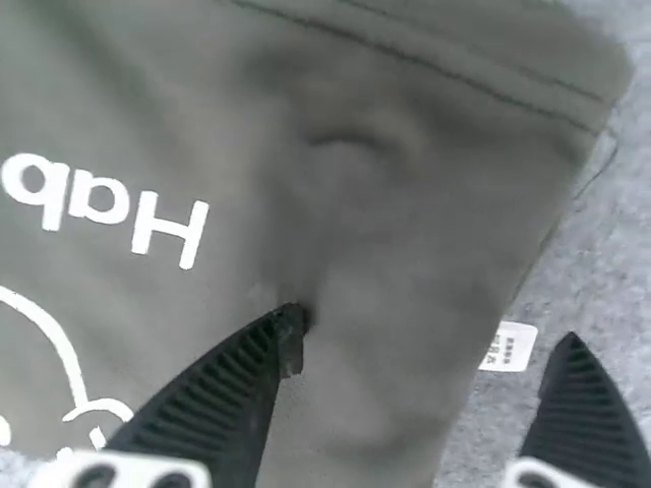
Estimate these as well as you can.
gripper aperture needed for the white label? In cm, please. Answer: roughly 1.3cm
